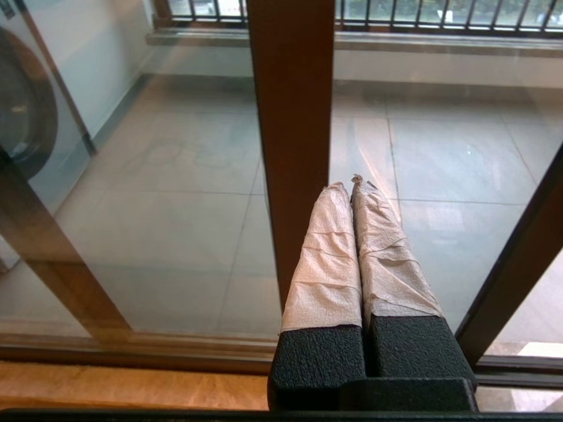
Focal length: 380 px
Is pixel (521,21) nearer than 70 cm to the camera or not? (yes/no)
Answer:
yes
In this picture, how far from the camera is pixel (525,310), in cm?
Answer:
Looks like 111.7 cm.
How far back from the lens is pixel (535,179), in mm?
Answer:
Approximately 551 mm.
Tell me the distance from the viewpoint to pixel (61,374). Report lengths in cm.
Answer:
Pixel (61,374) sits about 107.3 cm away.
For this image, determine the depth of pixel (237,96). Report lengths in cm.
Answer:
Roughly 44.3 cm from the viewpoint.
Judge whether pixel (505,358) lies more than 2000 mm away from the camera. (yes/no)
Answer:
no
